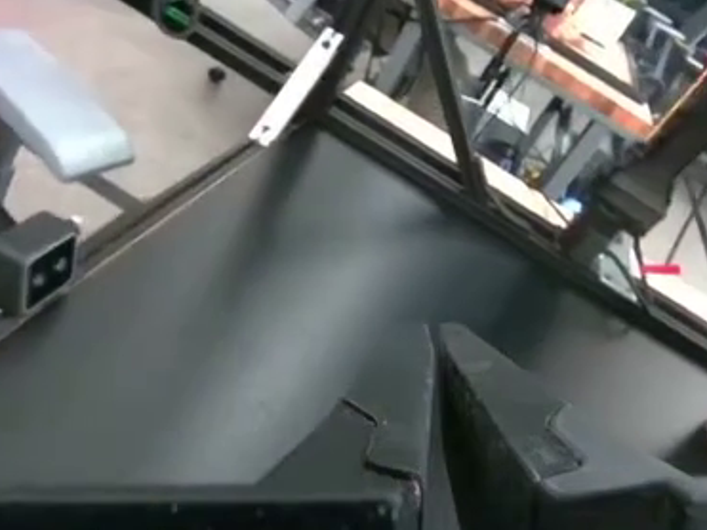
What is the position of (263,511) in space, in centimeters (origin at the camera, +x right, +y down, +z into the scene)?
(-0.5, 1.4, 3.6)

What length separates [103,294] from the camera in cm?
41.8

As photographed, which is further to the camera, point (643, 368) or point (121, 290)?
point (643, 368)

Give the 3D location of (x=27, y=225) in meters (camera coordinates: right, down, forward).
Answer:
(-0.184, -0.022, 0.362)

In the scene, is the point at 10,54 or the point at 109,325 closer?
the point at 109,325

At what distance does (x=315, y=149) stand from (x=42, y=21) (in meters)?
1.929

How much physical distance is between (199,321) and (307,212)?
188 millimetres

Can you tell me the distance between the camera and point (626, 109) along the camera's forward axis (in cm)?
162.8

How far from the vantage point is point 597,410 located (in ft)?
1.839

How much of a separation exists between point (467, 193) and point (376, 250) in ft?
0.628

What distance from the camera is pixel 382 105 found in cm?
80.1

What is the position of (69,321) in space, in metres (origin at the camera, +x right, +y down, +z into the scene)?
(-0.174, 0.034, 0.392)

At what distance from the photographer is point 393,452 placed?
6.4 centimetres

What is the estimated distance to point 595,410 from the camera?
559 millimetres

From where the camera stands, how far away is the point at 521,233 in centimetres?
72.3

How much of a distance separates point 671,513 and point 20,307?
387 mm

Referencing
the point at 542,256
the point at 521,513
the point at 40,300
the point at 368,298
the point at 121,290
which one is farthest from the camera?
the point at 542,256

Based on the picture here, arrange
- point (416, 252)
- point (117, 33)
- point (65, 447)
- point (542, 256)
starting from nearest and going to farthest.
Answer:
point (65, 447)
point (416, 252)
point (542, 256)
point (117, 33)

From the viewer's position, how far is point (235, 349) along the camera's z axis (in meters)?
0.432

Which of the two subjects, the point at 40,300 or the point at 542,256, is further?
the point at 542,256

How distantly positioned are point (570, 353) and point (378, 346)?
0.227 metres

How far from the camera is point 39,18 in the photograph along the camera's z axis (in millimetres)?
2176

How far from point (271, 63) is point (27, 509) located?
736 millimetres
